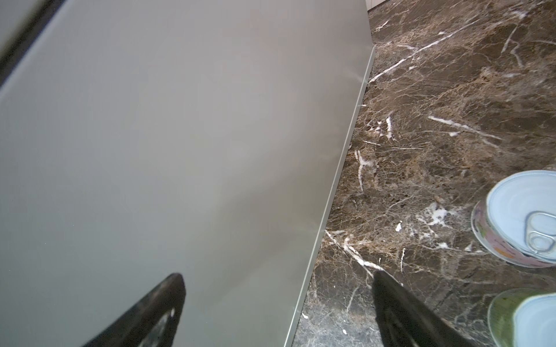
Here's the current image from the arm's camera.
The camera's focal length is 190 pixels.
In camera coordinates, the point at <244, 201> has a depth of 17 cm.
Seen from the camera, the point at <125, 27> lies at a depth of 9 cm.
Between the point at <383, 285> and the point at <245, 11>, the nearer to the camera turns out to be the point at <383, 285>.
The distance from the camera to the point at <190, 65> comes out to 12 cm.
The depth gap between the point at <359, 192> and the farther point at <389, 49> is 7 cm.
